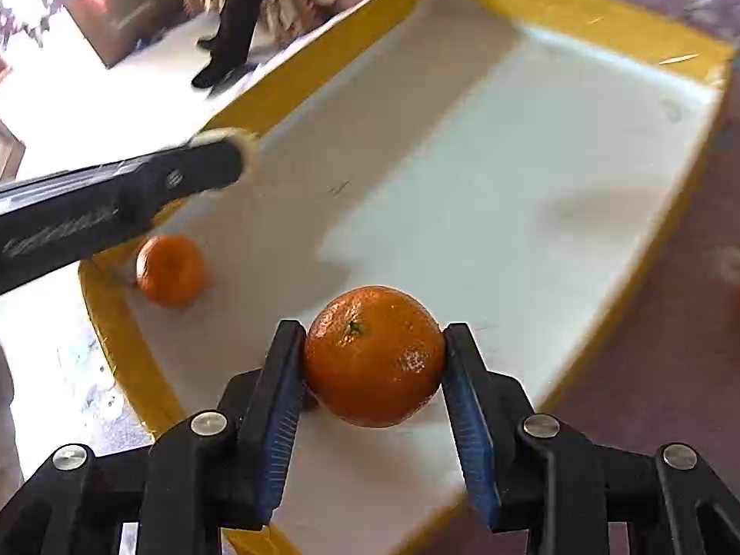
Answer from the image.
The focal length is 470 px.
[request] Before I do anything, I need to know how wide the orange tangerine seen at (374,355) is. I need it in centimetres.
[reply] about 3.3 centimetres
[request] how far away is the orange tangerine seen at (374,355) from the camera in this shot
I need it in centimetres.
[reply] about 10.0 centimetres
